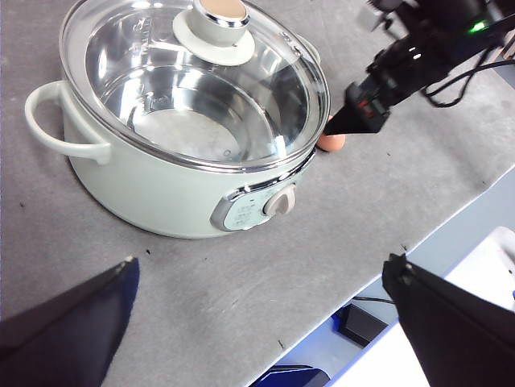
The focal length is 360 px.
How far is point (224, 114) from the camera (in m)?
0.461
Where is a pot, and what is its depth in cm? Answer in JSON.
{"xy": [181, 137], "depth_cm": 43.5}
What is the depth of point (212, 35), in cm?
29.4
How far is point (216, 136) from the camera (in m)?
0.456
